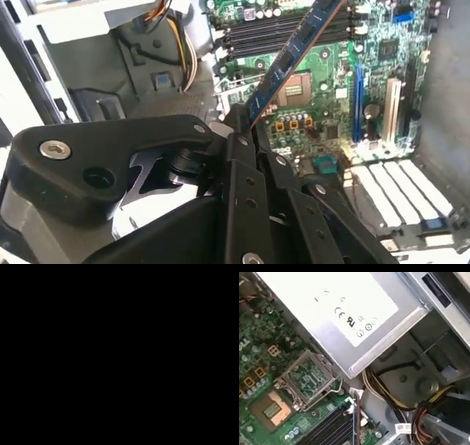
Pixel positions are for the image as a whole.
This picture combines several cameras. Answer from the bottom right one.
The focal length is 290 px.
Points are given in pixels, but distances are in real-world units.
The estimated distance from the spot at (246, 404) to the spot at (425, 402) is 21.2 centimetres.
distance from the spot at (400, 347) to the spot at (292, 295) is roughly 19.2 centimetres
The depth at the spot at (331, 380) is 32.5 centimetres.
